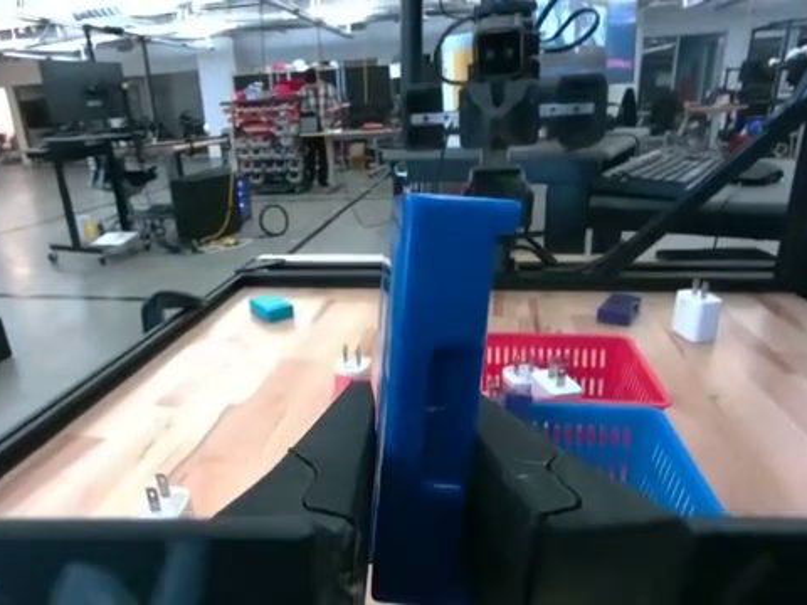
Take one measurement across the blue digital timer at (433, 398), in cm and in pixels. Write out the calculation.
Physical size ≈ 1.4 cm
Endpoints: (379, 391), (477, 404)
Size in the image = sqrt((477 - 379)^2 + (404 - 391)^2) = 99 px
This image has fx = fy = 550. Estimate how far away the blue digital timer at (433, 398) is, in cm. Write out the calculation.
Distance = focal length * physical size / size in the image = 550 * 1.4 / 99 = 7.8 cm
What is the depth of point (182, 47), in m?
4.649
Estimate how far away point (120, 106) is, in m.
3.625
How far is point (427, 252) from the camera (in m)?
0.073
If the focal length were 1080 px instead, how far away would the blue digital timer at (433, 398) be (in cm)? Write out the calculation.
Distance = focal length * physical size / size in the image = 1080 * 1.4 / 99 = 15.3 cm
